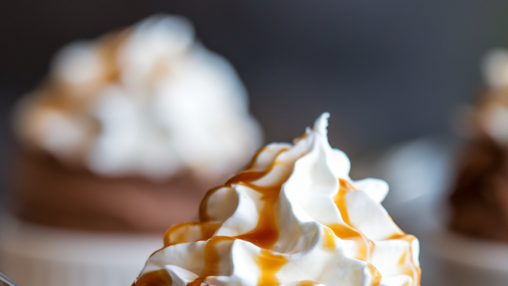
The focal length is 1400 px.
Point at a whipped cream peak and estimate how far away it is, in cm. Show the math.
Location: (286, 237)
Endpoints: (148, 259), (393, 223)
Size in the image = sqrt((393 - 148)^2 + (259 - 223)^2) = 248 px
Real size ≈ 5.6 cm
Depth = focal length * real size / size in the image = 1400 * 5.6 / 248 = 31.6 cm
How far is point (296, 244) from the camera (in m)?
0.315
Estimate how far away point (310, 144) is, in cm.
33.5
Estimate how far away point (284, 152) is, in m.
0.337
